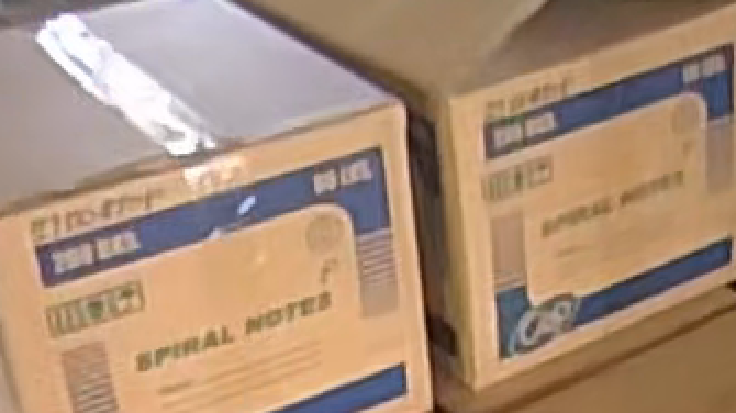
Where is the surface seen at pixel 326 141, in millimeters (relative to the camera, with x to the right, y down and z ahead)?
(-36, -56, 1332)

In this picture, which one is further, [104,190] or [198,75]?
[198,75]

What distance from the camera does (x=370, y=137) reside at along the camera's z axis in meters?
1.364

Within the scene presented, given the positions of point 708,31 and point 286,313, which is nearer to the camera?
point 286,313

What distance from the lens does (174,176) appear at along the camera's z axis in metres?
1.276

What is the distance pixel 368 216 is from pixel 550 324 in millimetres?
286

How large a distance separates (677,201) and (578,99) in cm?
20.8

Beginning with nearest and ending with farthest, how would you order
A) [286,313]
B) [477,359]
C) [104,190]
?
[104,190]
[286,313]
[477,359]

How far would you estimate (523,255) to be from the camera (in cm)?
151.6

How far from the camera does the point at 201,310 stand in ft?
4.387

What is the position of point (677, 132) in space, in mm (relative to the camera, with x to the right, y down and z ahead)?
(325, -78, 1581)

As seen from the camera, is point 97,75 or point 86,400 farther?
point 97,75

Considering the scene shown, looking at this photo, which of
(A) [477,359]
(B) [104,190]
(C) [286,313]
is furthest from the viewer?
(A) [477,359]

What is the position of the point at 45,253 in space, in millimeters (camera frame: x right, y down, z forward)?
(-256, 38, 1245)

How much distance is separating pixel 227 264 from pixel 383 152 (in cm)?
17.0

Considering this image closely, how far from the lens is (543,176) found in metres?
1.490

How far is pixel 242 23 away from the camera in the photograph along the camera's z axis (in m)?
1.548

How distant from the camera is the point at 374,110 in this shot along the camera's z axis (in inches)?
53.62

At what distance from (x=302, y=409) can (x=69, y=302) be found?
27.5cm

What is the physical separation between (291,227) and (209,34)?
0.279m

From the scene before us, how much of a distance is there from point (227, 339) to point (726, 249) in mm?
616

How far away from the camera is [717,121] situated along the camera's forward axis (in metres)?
1.603

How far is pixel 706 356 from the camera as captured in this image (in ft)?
5.271
